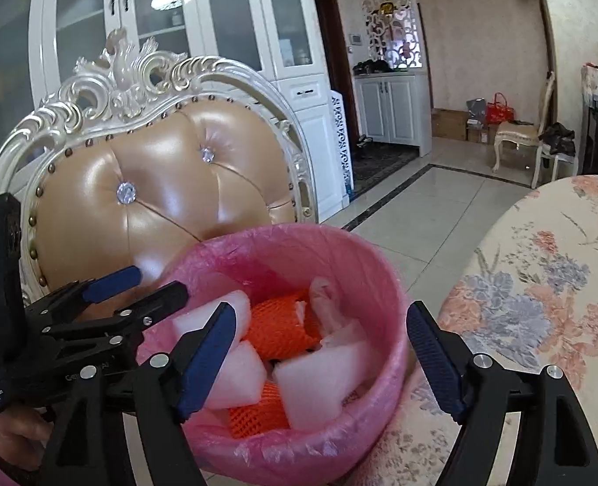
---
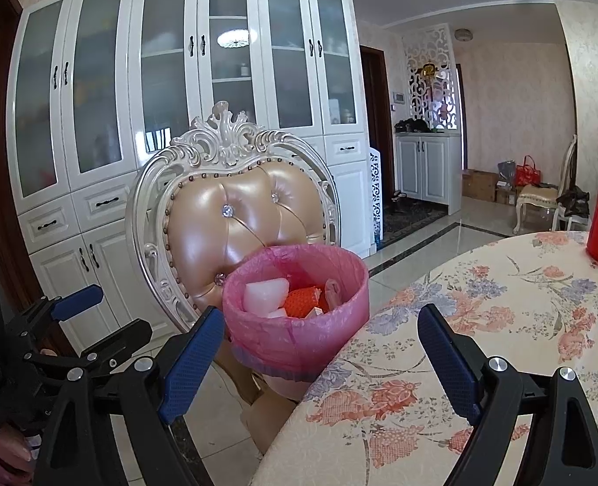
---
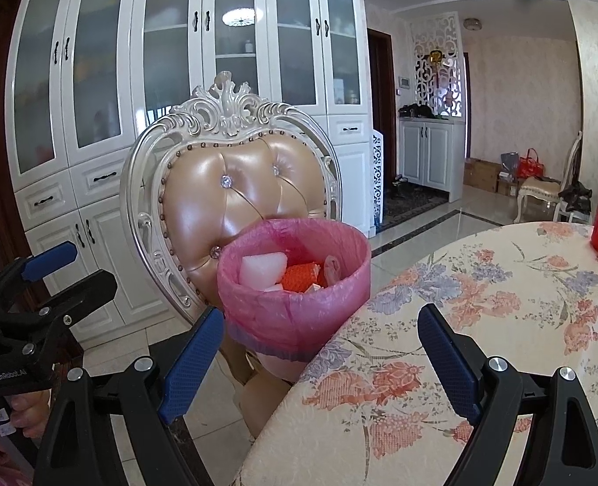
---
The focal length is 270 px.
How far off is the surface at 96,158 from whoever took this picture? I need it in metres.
roughly 0.983 m

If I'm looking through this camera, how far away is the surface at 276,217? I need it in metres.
roughly 0.546 m

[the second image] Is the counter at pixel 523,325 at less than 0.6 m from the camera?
yes

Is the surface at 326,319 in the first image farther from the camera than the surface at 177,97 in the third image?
no

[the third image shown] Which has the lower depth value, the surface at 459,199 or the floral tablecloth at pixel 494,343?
the floral tablecloth at pixel 494,343

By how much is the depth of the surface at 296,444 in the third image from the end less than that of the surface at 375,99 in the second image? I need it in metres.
2.819 m

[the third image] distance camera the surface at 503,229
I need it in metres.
roughly 0.479 m

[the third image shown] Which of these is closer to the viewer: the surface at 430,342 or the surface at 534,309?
the surface at 430,342

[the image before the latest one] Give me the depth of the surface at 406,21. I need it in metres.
roughly 2.279 m

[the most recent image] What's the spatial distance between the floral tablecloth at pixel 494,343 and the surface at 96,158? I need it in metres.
roughly 1.514 m

